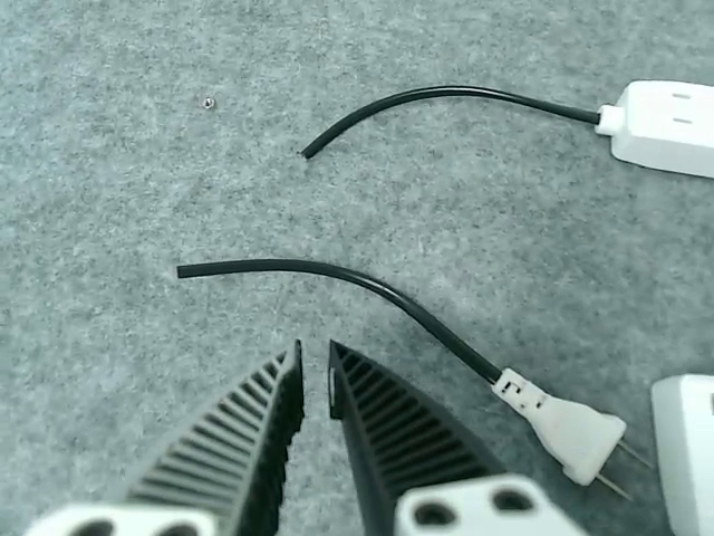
(1) How far away from the viewer does the spot at x=127, y=296 sit? No need to be exact.
Solution: 17 centimeters
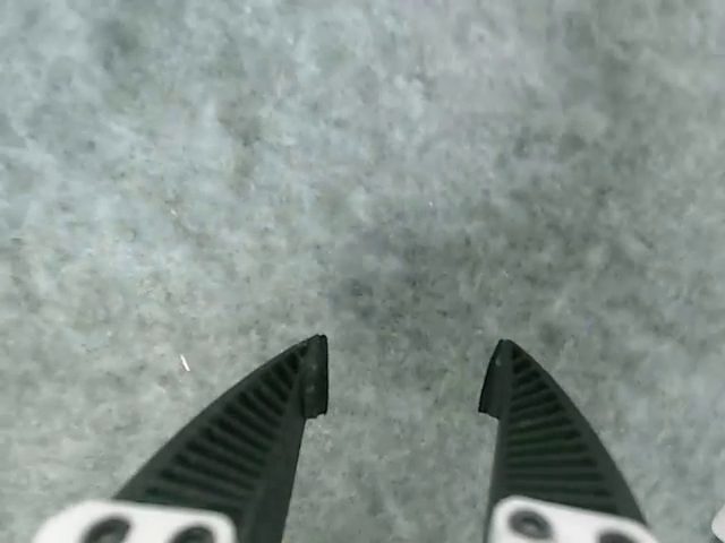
(2) How far away from the viewer does the spot at x=34, y=364 sit? No need to be exact.
Solution: 14 centimeters
